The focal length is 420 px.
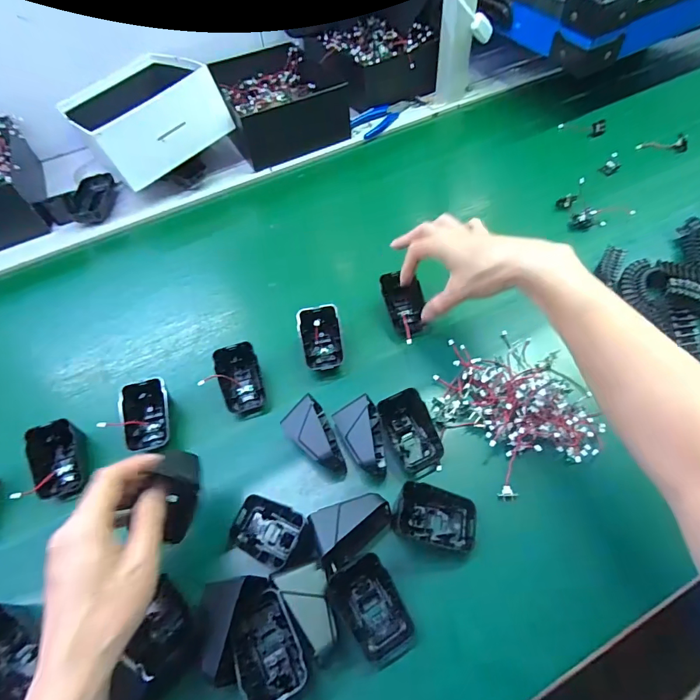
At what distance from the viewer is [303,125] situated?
685mm

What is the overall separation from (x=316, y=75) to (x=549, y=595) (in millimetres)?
854

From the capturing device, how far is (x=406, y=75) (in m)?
0.750

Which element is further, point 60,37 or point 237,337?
point 60,37

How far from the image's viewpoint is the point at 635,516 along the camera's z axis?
1.143ft

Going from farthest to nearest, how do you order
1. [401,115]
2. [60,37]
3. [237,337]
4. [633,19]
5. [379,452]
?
[60,37]
[401,115]
[633,19]
[237,337]
[379,452]

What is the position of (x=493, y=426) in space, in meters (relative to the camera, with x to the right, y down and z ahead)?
(0.135, 0.072, 0.396)

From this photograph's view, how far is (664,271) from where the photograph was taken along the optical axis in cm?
48.2

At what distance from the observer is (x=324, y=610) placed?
30.5cm

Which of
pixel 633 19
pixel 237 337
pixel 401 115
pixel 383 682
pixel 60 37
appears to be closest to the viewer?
pixel 383 682

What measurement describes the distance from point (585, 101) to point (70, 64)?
1.127 meters

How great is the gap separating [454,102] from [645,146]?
0.324m

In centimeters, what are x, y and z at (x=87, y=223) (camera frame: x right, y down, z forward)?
(-39.8, -19.1, 63.7)

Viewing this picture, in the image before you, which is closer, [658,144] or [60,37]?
[658,144]

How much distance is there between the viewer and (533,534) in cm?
35.6

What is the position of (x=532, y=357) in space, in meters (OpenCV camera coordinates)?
(0.192, 0.008, 0.442)

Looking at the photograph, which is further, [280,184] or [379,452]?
[280,184]

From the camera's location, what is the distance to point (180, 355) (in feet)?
1.624

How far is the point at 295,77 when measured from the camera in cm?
80.7

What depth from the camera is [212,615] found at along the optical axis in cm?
31.2

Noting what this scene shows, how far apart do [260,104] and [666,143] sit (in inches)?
26.14

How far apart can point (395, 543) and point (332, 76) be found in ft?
2.510

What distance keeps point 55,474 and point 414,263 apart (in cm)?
40.9
